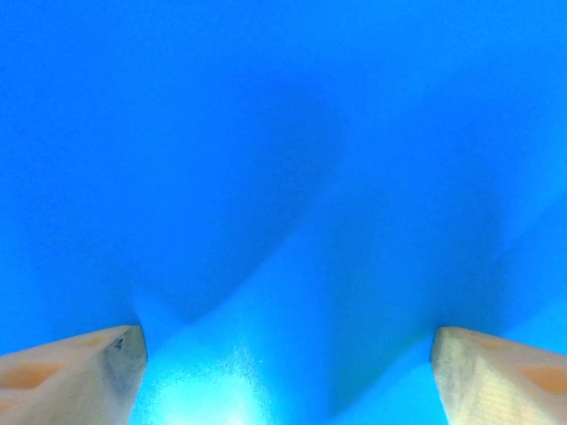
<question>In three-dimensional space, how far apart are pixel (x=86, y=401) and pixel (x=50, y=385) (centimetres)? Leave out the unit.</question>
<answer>1.0</answer>
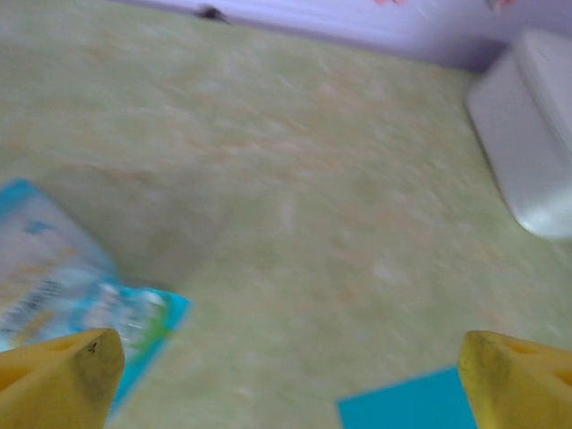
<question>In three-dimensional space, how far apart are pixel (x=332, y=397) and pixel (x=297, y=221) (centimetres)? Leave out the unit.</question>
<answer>14.4</answer>
